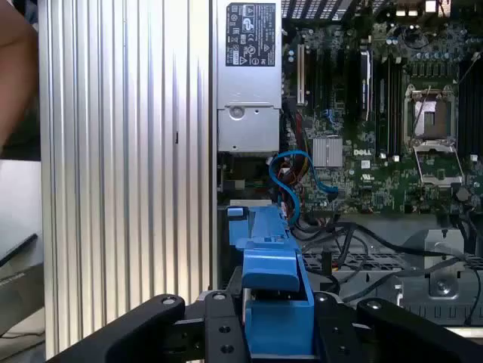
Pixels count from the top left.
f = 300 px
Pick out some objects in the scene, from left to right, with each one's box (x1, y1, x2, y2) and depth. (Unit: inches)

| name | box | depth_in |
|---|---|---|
| ribbed aluminum panel | [38, 0, 211, 357] | 18.3 |
| blue flat cable | [269, 150, 338, 224] | 17.5 |
| green computer motherboard | [283, 24, 483, 214] | 17.0 |
| black cable | [292, 225, 346, 242] | 17.7 |
| black cable | [301, 228, 345, 254] | 18.1 |
| black cable | [306, 268, 340, 295] | 14.6 |
| ribbed aluminum panel | [313, 138, 343, 167] | 17.3 |
| black cable | [333, 222, 453, 256] | 14.6 |
| black cable | [343, 257, 461, 302] | 13.3 |
| black cable | [455, 218, 476, 254] | 17.7 |

